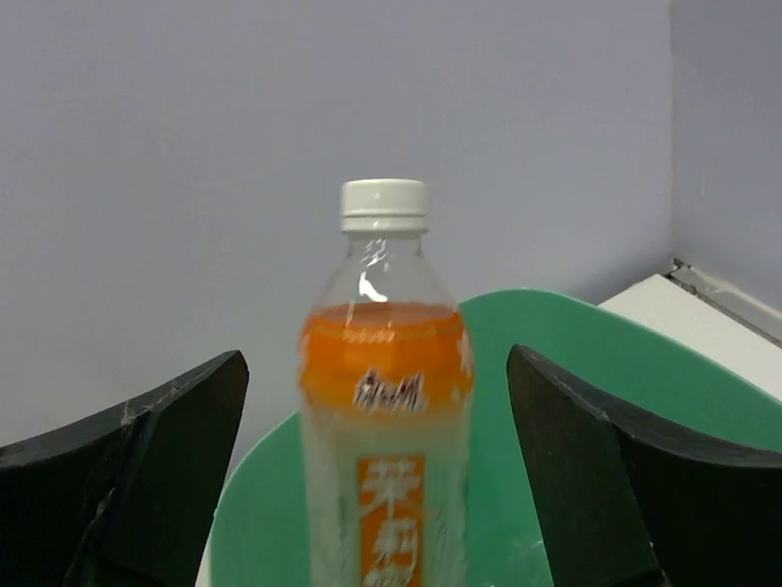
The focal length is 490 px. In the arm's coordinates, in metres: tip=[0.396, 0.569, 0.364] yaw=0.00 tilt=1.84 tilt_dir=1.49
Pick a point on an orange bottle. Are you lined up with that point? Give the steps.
Orange bottle: at (389, 391)
Spot straight below the gripper: (376, 359)
Error right in the picture ≈ 0.002 m
Error up in the picture ≈ -0.007 m
Picture right, in the arm's axes = (cos(yaw), sin(yaw)) = (cos(0.00), sin(0.00)) = (1.000, 0.000)
Picture up, in the arm's axes = (-sin(yaw), cos(yaw)) = (0.000, 1.000)
Move = error right × picture right + error up × picture up = 0.002 × (1.000, 0.000) + (-0.007) × (0.000, 1.000) = (0.002, -0.007) m
New position = tip + move = (0.396, 0.569) + (0.002, -0.007) = (0.398, 0.562) m
Distance to move = √(0.002² + (-0.007)²) = 0.007 m
Lined up (within 0.02 m)? 0.007 < 0.02, so yes
